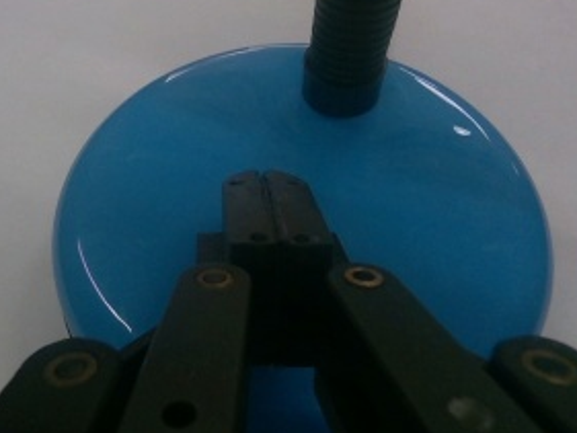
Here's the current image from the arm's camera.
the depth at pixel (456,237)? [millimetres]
121 mm
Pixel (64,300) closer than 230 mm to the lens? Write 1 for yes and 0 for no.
1
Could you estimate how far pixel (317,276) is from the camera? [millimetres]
82 mm
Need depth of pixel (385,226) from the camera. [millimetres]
121 mm
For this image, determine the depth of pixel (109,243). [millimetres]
112 mm
